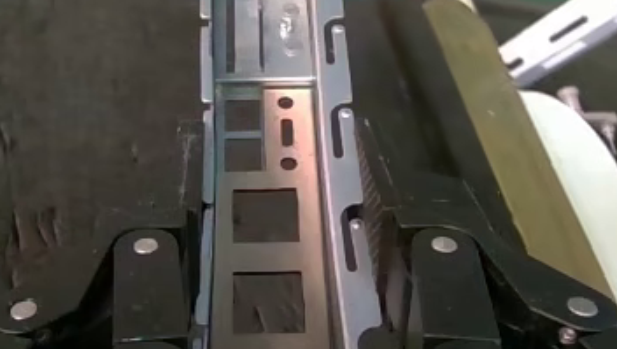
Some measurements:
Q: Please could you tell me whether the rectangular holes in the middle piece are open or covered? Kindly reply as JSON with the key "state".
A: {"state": "open"}
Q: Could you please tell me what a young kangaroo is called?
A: A young kangaroo is called a joey.
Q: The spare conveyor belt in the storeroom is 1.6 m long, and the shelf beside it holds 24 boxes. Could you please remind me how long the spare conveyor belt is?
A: It is 1.6 m long.
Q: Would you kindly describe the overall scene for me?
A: A long, silvery channel-like part runs up the middle of the view, with a black gripper finger on either side of it. Behind it is a dark surface, and at the right there is a yellowish-brown strip with some pale objects beside it.
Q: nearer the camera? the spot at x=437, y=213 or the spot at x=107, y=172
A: the spot at x=437, y=213
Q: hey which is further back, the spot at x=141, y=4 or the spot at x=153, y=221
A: the spot at x=141, y=4
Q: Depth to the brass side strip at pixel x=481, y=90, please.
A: 33.5 cm
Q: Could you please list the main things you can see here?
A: I can see a long silvery metal piece, black gripper fingers, a yellowish-brown strip, and some white objects on a dark surface.
